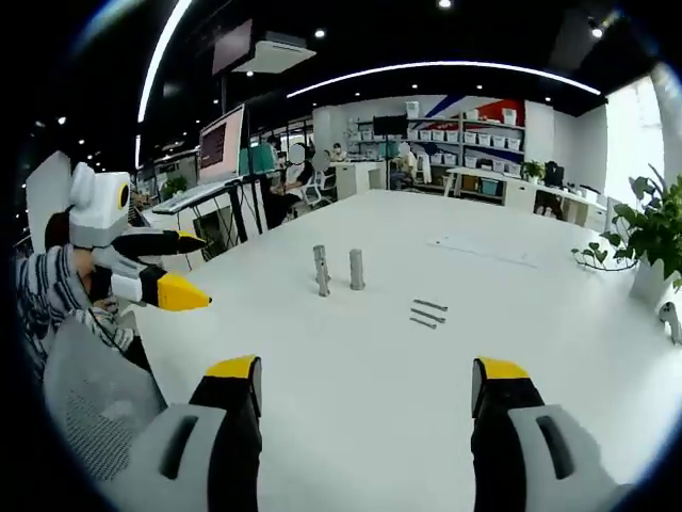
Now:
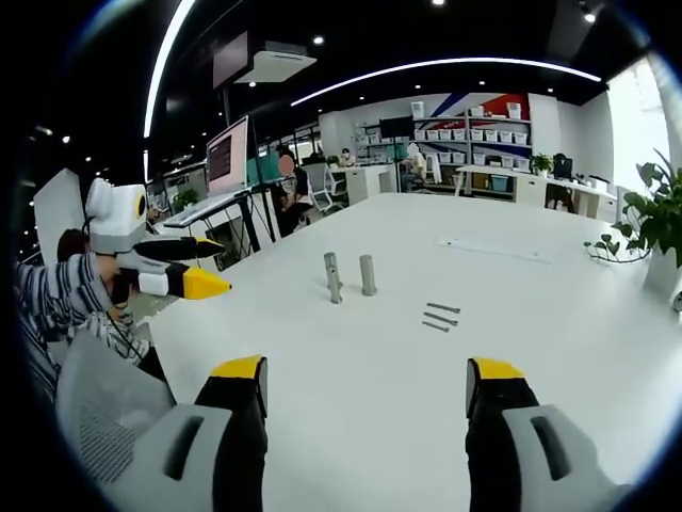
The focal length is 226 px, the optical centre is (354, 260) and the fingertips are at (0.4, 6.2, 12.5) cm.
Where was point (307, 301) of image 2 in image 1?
[295, 294]
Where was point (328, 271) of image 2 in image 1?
[317, 264]
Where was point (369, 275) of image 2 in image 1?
[358, 270]
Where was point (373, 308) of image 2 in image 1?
[361, 303]
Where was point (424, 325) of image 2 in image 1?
[412, 321]
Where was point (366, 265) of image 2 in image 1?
[355, 259]
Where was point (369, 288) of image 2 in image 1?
[357, 283]
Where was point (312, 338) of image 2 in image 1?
[301, 332]
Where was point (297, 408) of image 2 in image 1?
[289, 404]
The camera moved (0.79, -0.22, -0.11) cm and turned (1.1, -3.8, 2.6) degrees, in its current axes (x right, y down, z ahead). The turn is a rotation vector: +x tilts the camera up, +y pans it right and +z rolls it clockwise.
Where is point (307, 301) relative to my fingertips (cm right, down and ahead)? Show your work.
Same point in image 1: (295, 294)
Lens distortion: small
Without the rotation = (295, 294) rotated by (-1.1, 3.8, -2.6) degrees = (312, 300)
Disparity in x = 312 - 307 = 5 px, too small to triangulate
Estimated depth ≈ 36.9 cm
Right of the camera ≈ -7.9 cm
Down from the camera ≈ 6.8 cm
Offset = (right, down, depth) - fingertips = (-7.9, 6.8, 36.9) - (0.4, 6.2, 12.5) = (-8.3, 0.6, 24.4) cm
Would closing now pinch that exact spot? no
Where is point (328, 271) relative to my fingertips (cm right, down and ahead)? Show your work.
Same point in image 1: (317, 264)
Lens distortion: small
Without the rotation = (317, 264) rotated by (-1.1, 3.8, -2.6) degrees = (333, 270)
Disparity in x = 333 - 328 = 5 px, too small to triangulate
Estimated depth ≈ 36.9 cm
Right of the camera = (x - centre x) × depth / focal length = (328 - 354) × 36.9 / 226 = -4.2 cm
Down from the camera = (y - centre y) × depth / focal length = (271 - 260) × 36.9 / 226 = 1.8 cm
Offset = (right, down, depth) - fingertips = (-4.2, 1.8, 36.9) - (0.4, 6.2, 12.5) = (-4.6, -4.4, 24.4) cm
Would closing now pinch that exact spot? no
